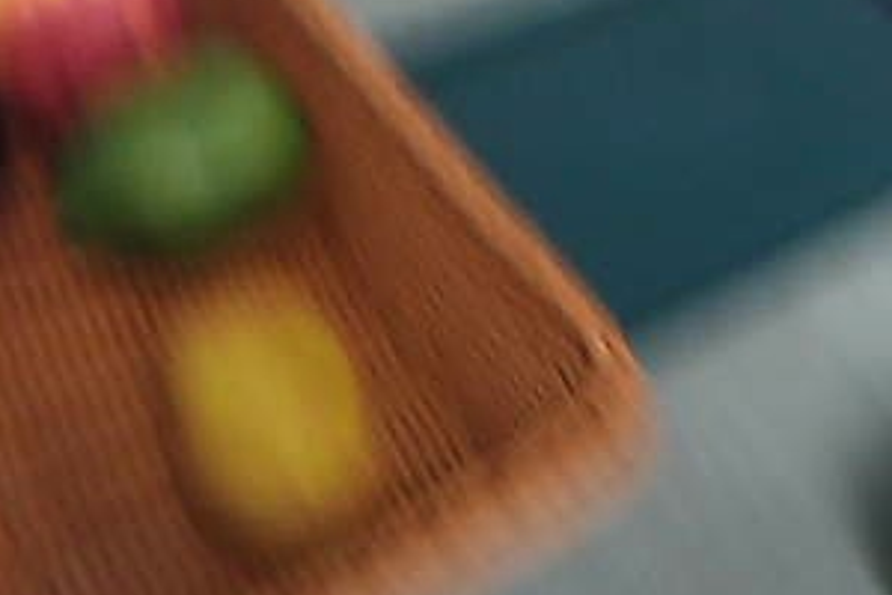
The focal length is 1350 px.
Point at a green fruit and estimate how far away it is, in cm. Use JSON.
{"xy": [197, 150], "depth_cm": 41.6}
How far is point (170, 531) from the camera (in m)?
0.391
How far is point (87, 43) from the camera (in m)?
0.425
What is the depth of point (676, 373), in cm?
46.1
